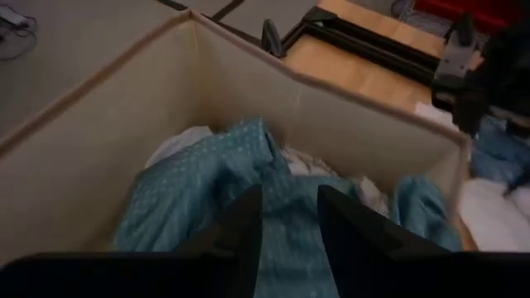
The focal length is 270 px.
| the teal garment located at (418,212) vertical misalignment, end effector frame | 0.053 metres down |
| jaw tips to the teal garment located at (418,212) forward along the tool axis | 0.072 metres |
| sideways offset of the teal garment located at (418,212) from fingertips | 0.100 metres right |
